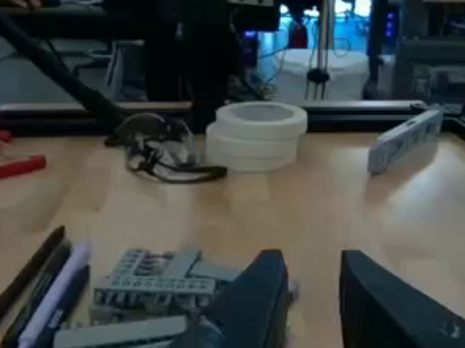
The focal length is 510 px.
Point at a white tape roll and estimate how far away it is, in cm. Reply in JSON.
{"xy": [270, 126], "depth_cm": 56.9}
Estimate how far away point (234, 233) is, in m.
0.465
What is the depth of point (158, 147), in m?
0.661
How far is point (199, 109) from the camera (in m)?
0.726
